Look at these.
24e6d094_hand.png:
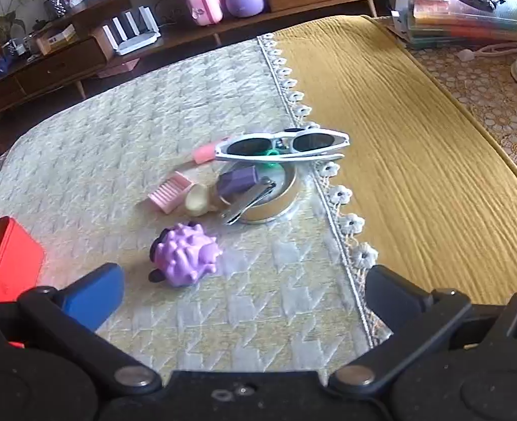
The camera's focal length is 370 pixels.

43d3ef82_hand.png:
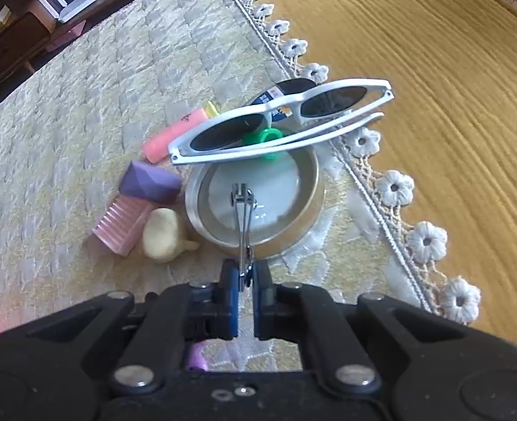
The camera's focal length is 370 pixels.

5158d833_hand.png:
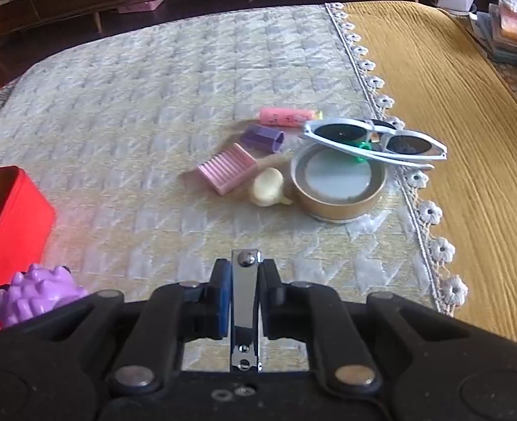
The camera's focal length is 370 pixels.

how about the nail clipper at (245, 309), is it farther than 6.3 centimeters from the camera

yes

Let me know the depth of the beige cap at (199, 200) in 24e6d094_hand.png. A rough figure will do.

roughly 34 centimeters

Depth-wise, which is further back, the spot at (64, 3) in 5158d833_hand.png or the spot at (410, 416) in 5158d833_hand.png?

the spot at (64, 3) in 5158d833_hand.png

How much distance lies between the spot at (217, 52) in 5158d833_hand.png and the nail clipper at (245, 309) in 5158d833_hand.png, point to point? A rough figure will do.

roughly 42 centimeters

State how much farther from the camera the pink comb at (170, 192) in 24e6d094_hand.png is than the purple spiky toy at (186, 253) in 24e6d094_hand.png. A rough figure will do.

roughly 11 centimeters

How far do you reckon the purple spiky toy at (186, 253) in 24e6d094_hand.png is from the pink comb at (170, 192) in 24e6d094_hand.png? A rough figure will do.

roughly 13 centimeters

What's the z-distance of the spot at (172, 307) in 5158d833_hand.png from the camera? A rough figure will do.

roughly 8 centimeters

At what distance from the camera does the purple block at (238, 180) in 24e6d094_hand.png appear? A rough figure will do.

roughly 32 centimeters

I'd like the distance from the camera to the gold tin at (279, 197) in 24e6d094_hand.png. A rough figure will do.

roughly 32 centimeters

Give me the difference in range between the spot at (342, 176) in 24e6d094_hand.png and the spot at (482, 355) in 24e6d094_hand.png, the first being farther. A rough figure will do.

roughly 28 centimeters

